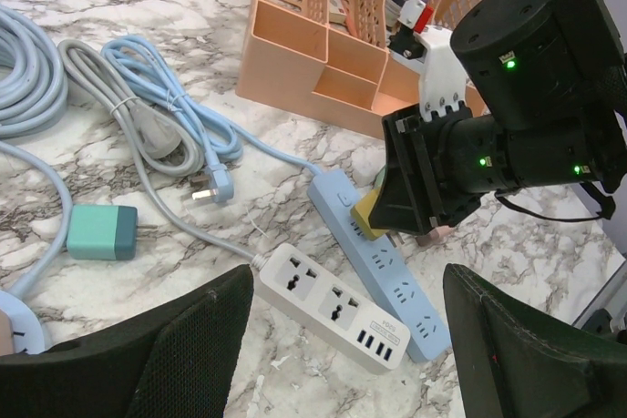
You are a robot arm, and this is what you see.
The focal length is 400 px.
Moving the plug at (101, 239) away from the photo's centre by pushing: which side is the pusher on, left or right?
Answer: Right.
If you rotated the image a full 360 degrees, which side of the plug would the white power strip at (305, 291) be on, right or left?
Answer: Right.
